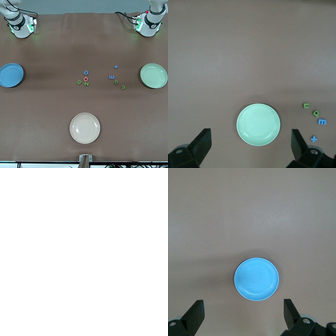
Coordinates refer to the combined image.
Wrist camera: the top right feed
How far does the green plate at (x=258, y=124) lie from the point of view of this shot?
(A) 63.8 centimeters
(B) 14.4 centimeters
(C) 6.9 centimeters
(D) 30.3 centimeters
(A)
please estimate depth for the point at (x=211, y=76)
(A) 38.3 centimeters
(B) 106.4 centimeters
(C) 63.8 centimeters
(C)
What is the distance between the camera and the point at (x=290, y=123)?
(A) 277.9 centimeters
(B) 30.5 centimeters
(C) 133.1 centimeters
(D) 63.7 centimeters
(D)
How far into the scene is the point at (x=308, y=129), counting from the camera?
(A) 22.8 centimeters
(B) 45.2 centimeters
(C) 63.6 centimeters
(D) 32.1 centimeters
(C)
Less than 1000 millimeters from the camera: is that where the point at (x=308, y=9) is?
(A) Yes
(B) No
(A)
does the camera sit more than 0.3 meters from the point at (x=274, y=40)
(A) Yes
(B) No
(A)
